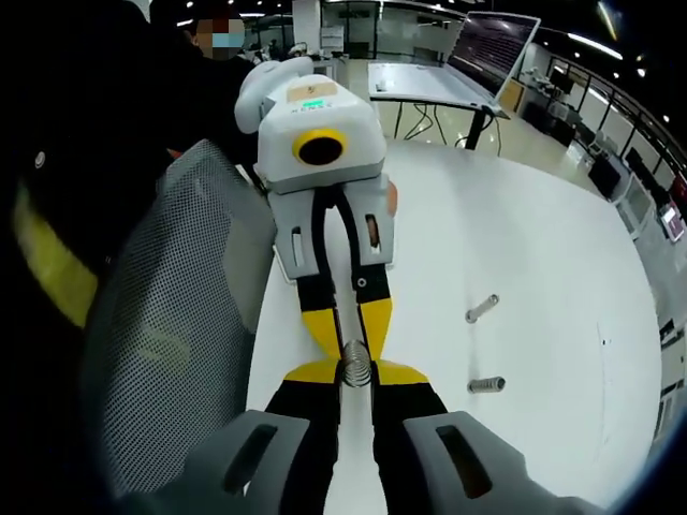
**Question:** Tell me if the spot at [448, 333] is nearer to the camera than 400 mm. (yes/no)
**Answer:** Yes

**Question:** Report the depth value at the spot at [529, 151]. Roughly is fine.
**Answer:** 2043 mm

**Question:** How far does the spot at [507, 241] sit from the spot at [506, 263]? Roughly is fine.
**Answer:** 46 mm

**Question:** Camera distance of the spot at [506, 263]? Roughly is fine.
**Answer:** 290 mm

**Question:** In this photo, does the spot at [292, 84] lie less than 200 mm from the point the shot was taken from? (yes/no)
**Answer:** Yes

